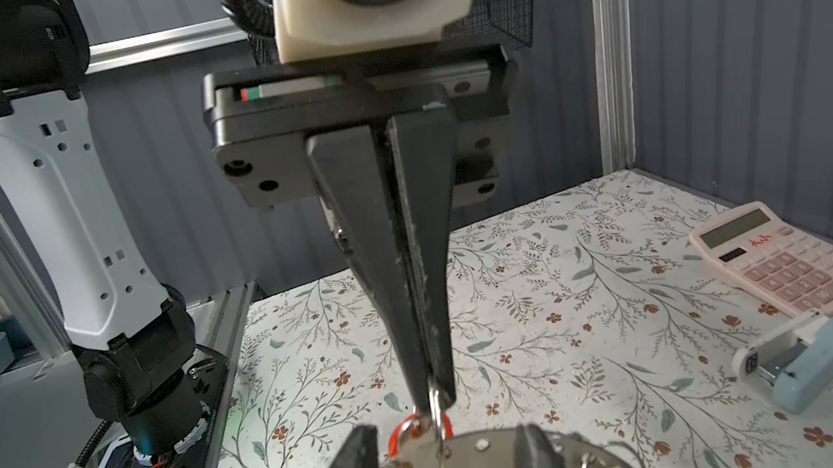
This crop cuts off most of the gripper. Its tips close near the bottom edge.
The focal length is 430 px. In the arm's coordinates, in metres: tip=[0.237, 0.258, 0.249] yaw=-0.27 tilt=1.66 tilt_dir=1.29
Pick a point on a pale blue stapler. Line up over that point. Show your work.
Pale blue stapler: pixel (804, 359)
Going straight down, the gripper lands at: (441, 446)
Error right in the picture: about 0.261 m
Error up in the picture: about 0.205 m
Picture right, in the arm's axes = (cos(yaw), sin(yaw)) = (cos(-0.27), sin(-0.27)) = (0.964, -0.267)
Picture up, in the arm's axes = (-sin(yaw), cos(yaw)) = (0.267, 0.964)
Move = error right * picture right + error up * picture up = 0.261 * (0.964, -0.267) + 0.205 * (0.267, 0.964) = (0.306, 0.128) m
Target = tip + move = (0.237, 0.258) + (0.306, 0.128) = (0.543, 0.386) m
Distance to move = sqrt(0.306^2 + 0.128^2) = 0.332 m
Already lined up (within 0.02 m)? 0.332 >= 0.02, so no
